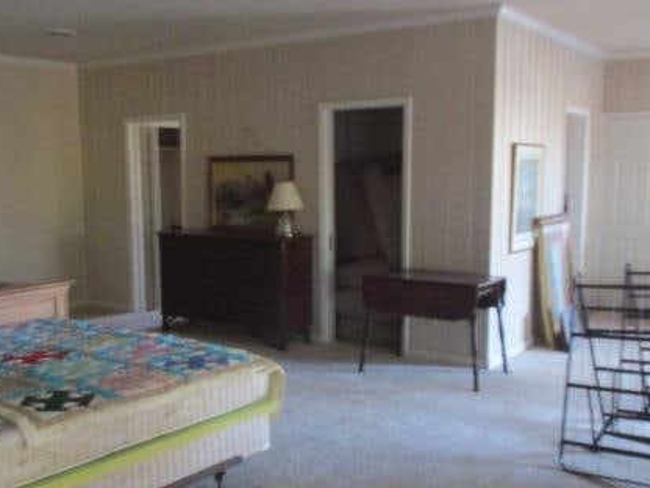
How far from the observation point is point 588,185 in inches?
290

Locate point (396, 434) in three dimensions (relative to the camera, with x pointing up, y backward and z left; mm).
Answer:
(-1018, -3978, -380)

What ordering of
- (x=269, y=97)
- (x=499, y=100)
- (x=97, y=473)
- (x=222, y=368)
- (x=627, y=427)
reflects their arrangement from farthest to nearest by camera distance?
(x=269, y=97)
(x=499, y=100)
(x=627, y=427)
(x=222, y=368)
(x=97, y=473)

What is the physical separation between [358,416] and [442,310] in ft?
3.46

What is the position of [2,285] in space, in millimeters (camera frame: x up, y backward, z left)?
(-252, -4450, 1968)

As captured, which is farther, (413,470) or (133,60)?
(133,60)

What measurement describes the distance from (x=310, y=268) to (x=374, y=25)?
1.89 metres

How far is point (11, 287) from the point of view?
428 cm

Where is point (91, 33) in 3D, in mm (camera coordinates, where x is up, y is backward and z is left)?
(1631, -5782, 1816)

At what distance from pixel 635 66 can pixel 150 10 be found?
4.61 meters

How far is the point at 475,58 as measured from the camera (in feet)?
17.1

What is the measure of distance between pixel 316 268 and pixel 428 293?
128cm

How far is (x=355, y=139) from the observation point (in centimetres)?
689

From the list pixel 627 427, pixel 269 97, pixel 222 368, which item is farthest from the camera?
pixel 269 97

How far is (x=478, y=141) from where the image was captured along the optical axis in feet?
17.2

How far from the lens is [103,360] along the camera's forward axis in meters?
3.15

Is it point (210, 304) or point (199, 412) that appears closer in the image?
point (199, 412)

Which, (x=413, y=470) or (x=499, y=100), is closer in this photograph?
(x=413, y=470)

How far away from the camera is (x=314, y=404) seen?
14.6ft

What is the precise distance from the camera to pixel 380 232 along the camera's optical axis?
20.6ft

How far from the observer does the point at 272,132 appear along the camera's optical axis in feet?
20.2

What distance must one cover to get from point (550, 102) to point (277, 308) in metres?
2.77

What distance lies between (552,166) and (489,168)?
1.37m
